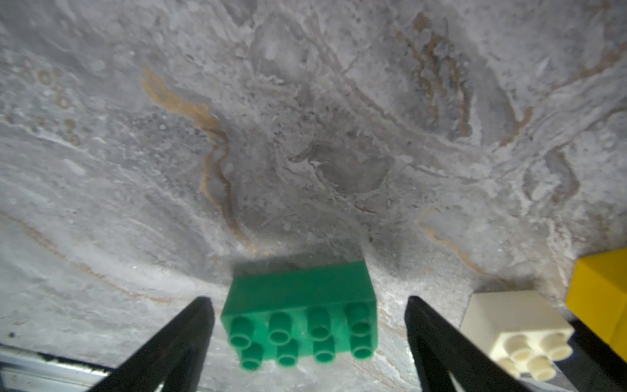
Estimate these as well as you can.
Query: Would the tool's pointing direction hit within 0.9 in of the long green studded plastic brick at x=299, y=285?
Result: yes
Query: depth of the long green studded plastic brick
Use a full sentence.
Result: The camera is separated from the long green studded plastic brick by 4 in.
